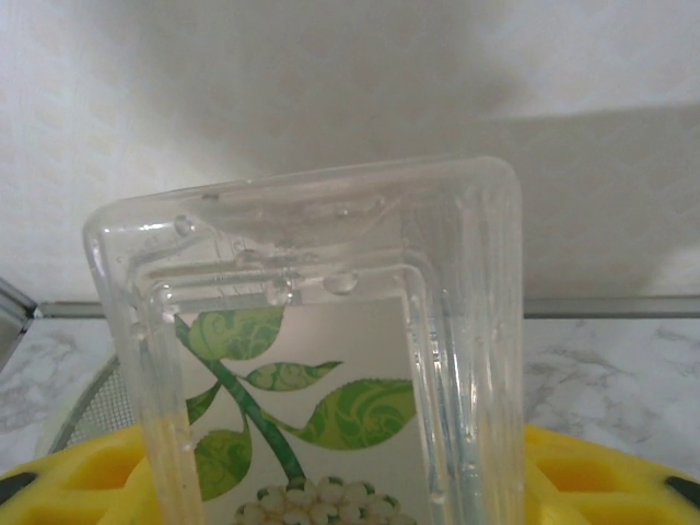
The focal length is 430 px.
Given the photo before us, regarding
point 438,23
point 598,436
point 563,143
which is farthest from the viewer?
point 598,436

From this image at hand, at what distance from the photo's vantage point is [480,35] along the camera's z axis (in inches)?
12.26

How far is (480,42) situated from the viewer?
316 mm

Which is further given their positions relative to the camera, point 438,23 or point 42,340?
point 42,340

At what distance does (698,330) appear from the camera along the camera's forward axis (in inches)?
19.51

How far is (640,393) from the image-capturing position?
0.468 meters

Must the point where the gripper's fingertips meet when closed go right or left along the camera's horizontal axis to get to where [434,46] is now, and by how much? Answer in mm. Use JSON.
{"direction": "right", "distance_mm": 63}

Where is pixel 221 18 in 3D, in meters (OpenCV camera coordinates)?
(-0.097, -0.187, 0.322)

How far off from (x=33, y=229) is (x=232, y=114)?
1.271 feet

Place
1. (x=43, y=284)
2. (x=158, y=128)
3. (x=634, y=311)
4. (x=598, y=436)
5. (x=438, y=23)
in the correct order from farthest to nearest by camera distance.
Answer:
(x=43, y=284), (x=634, y=311), (x=598, y=436), (x=158, y=128), (x=438, y=23)

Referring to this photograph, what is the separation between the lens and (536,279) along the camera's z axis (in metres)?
0.544

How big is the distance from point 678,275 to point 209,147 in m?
0.552

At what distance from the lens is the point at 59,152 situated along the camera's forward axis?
457 mm

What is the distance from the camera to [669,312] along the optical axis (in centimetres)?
52.0

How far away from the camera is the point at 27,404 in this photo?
629 mm

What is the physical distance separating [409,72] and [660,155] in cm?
23.7

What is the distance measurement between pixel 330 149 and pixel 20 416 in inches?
23.70

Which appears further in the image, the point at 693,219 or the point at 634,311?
the point at 634,311

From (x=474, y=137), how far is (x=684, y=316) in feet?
1.200

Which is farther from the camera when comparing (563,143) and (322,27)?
(563,143)

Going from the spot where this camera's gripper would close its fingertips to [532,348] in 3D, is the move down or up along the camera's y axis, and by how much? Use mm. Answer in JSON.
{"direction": "down", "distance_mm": 64}

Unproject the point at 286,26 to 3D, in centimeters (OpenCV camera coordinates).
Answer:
(-4.8, -18.0, 32.2)

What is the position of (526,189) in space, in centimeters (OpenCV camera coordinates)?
(17.6, -7.6, 42.7)

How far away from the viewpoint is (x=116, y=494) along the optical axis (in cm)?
6.1

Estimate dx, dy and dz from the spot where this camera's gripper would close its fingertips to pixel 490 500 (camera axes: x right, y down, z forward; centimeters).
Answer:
(2.3, 0.4, -2.0)

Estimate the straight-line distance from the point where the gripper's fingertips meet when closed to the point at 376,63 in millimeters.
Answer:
314

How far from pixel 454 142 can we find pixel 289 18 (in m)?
0.174
